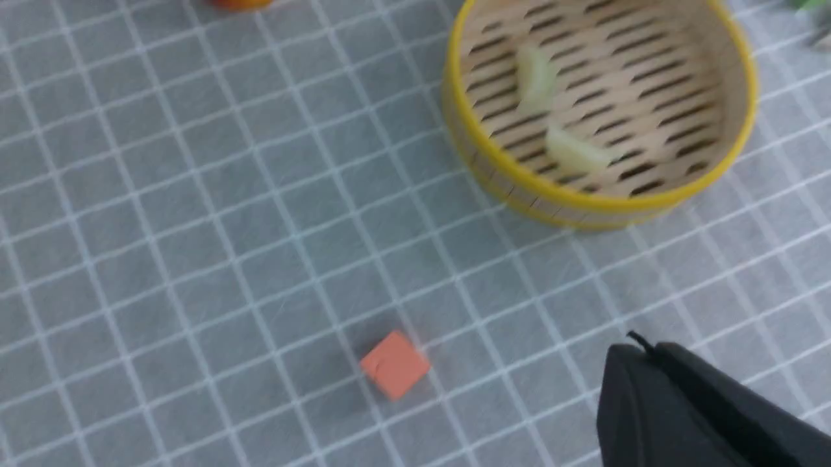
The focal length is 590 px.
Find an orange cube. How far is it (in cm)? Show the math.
Location: (393, 364)
Endpoints: (376, 345), (413, 384)
Size in pixels = sqrt((413 - 376)**2 + (384 - 345)**2) = 54 px
Actual size ~ 3.8 cm
Distance from the camera = focal length * actual size / size in pixels = 590 * 3.8 / 54 = 41.5 cm
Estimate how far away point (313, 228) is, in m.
0.45
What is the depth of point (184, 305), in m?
0.43
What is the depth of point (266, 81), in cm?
48.3
